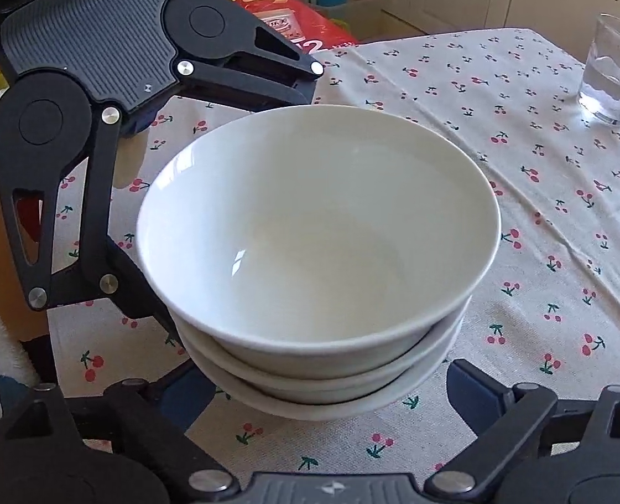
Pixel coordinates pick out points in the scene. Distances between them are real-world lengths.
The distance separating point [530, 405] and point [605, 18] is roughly 40 centimetres.
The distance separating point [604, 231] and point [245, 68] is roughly 25 centimetres.
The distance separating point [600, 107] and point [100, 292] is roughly 43 centimetres.
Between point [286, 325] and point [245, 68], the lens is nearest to point [286, 325].
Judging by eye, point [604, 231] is 23 centimetres from the camera.
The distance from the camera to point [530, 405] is 8 centimetres.
